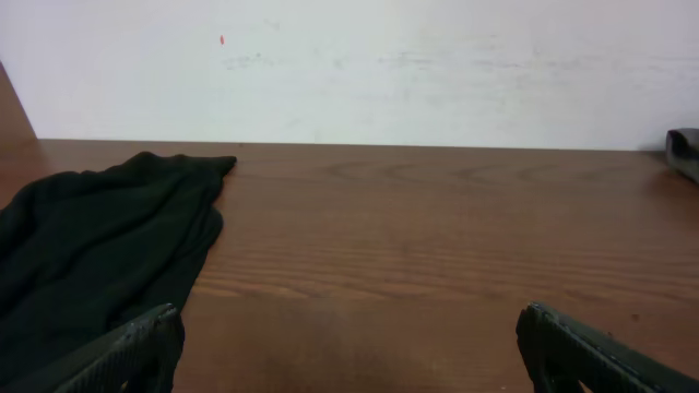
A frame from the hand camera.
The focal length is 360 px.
Input: Along the approach direction, how far is the garment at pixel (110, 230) past the fingertips, in centimeters? Leave out the unit.
Output: 22.5
Input: Right or left: which way to slide the gripper toward the garment?
Output: left
